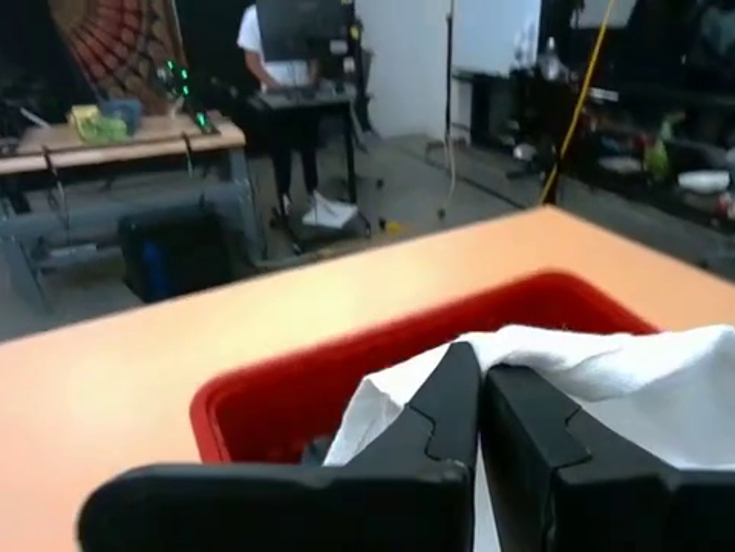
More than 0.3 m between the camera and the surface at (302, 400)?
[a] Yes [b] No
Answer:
a
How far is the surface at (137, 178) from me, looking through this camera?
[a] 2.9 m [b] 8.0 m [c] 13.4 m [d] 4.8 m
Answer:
a
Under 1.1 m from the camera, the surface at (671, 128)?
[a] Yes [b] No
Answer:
b
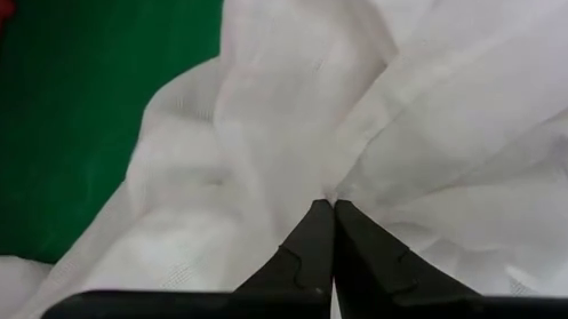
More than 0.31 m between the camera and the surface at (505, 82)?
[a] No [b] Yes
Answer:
a
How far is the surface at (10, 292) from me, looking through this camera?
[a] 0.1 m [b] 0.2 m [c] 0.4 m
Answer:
b
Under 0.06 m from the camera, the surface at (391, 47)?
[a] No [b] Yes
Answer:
a
